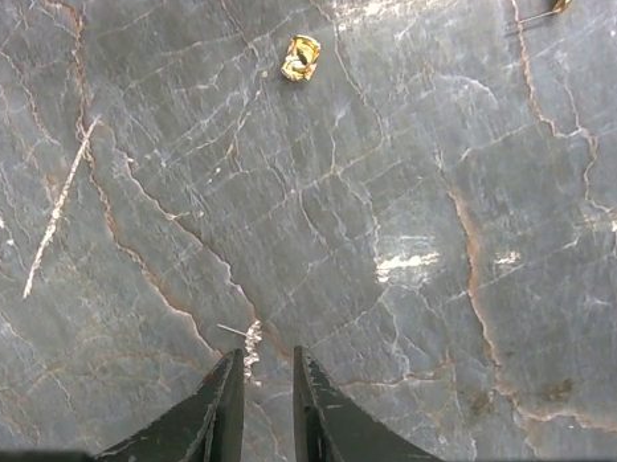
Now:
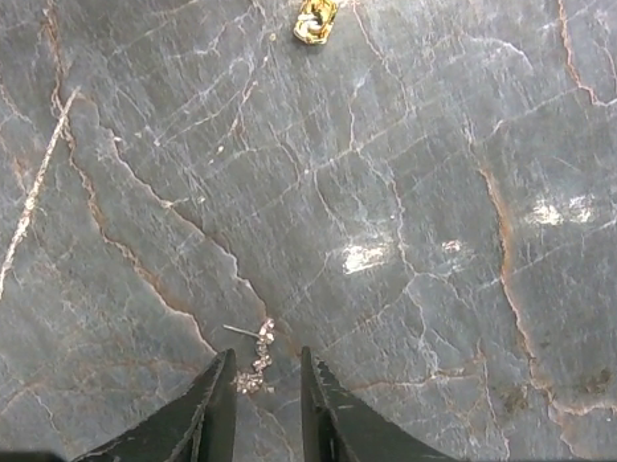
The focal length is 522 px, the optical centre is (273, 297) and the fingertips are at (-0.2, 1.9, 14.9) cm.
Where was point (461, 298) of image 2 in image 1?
[431, 308]
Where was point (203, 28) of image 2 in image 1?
[204, 66]
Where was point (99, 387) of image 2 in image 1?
[110, 374]
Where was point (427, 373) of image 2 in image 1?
[399, 376]
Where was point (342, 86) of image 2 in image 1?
[324, 117]
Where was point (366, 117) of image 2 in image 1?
[345, 144]
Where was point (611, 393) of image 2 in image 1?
[573, 402]
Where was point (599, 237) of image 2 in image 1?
[560, 257]
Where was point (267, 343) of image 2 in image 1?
[254, 341]
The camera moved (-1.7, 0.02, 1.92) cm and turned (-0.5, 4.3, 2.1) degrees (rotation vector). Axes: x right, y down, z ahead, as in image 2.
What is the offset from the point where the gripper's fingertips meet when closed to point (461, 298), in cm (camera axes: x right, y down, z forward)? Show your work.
In image 1: (431, 308)
Lens distortion: small
Corrected for the turn = (431, 308) rotated by (0.5, -4.3, -2.1) degrees = (389, 298)
Parallax in x = 389 − 461 = -72 px
Pixels from centre = 389 − 273 = 116 px
Depth = (focal length × move right − pixels from centre × move ahead) / parallax = (522 × (-1.7) − 116 × 1.92) / (-72) = (-887.4 − 222.72) / (-72) = -1110.12 / (-72) = 15.4 cm
Right of the camera = (x − centre x) × depth / focal length = (461 − 273) × 15.4 / 522 = 5.5 cm
Down from the camera = (y − centre y) × depth / focal length = (298 − 297) × 15.4 / 522 = 0.0 cm
Offset = (right, down, depth) − fingertips = (5.5, 0.0, 15.4) − (-0.2, 1.9, 14.9) = (5.7, -1.9, 0.5) cm
Would the fingertips close on that exact spot? no
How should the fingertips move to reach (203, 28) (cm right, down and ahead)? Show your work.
In image 1: (204, 66)
Lens distortion: small
Corrected for the turn = (204, 66) rotated by (0.5, -4.3, -2.1) degrees = (155, 61)
Parallax in x = 155 − 203 = -48 px
Pixels from centre = 155 − 273 = -118 px
Depth = (focal length × move right − pixels from centre × move ahead) / parallax = (522 × (-1.7) − (-118) × 1.92) / (-48) = (-887.4 − (-226.56)) / (-48) = -660.84 / (-48) = 13.8 cm
Right of the camera = (x − centre x) × depth / focal length = (203 − 273) × 13.8 / 522 = -1.9 cm
Down from the camera = (y − centre y) × depth / focal length = (28 − 297) × 13.8 / 522 = -7.1 cm
Offset = (right, down, depth) − fingertips = (-1.9, -7.1, 13.8) − (-0.2, 1.9, 14.9) = (-1.7, -9.0, -1.1) cm
Would the fingertips close on that exact spot? no
